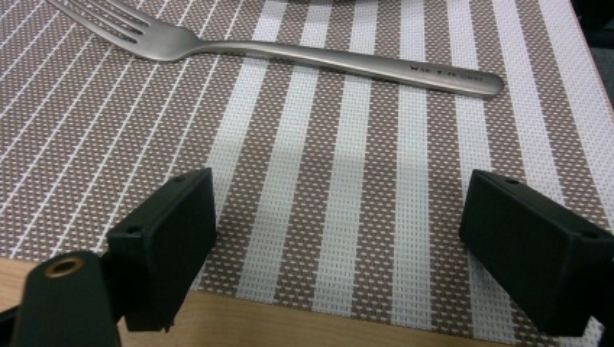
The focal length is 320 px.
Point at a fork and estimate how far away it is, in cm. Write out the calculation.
Position in the image: (158, 41)
Edges: (71, 18), (483, 98)
Size in the image = sqrt((483 - 71)^2 + (98 - 18)^2) = 420 px
Real size: about 18.8 cm
Depth = focal length * real size / size in the image = 320 * 18.8 / 420 = 14.3 cm
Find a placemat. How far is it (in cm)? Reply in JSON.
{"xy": [342, 153], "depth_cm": 11.5}
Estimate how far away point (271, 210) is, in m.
0.105
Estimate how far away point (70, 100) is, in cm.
12.8
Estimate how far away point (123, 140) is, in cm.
11.8
